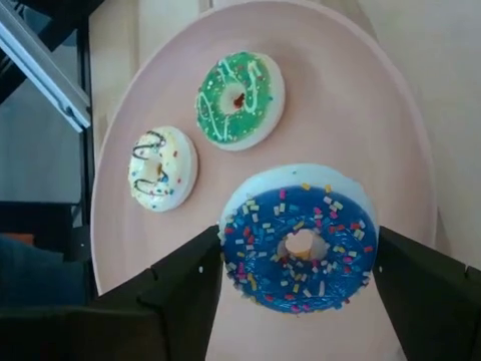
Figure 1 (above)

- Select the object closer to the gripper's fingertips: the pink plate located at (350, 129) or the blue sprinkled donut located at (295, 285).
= blue sprinkled donut
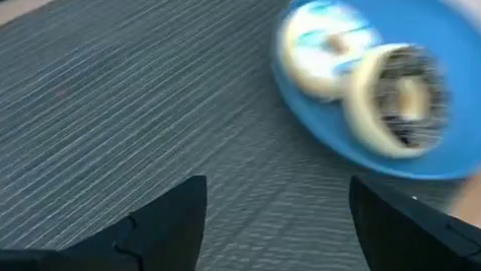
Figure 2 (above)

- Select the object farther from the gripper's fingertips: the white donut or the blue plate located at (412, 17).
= blue plate
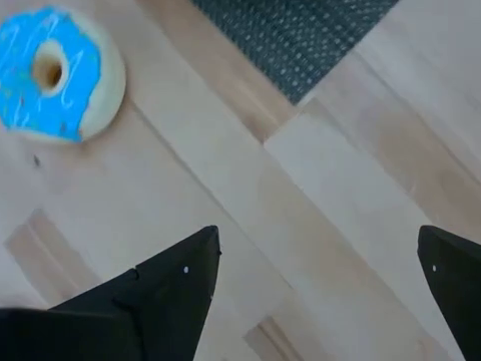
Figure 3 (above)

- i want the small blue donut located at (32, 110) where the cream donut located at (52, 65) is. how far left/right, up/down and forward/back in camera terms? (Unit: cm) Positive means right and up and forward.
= +0.4, +3.0, +1.0
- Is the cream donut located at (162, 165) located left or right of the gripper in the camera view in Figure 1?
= left
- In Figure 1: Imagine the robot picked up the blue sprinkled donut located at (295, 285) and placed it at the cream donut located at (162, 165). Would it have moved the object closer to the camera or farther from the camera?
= farther
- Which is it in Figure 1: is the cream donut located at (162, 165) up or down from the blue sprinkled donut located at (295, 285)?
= up
